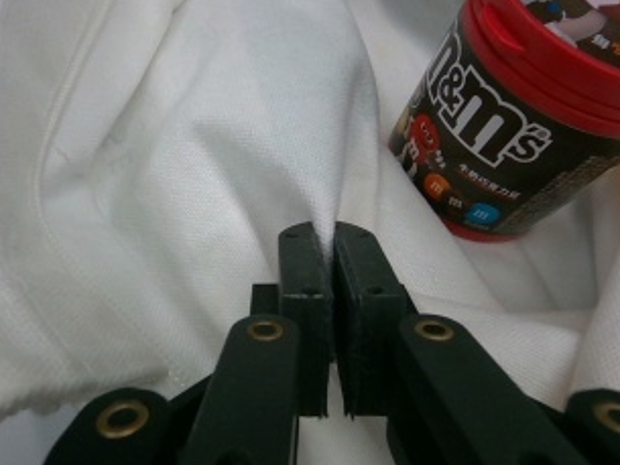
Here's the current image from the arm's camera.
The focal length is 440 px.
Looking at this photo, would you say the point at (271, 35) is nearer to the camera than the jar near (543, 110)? no
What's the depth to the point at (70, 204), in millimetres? about 124 millimetres
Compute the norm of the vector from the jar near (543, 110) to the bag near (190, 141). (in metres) about 0.091 metres
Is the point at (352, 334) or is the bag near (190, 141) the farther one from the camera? the bag near (190, 141)
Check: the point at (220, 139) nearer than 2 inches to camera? no
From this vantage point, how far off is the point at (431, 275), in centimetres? about 12.5 centimetres
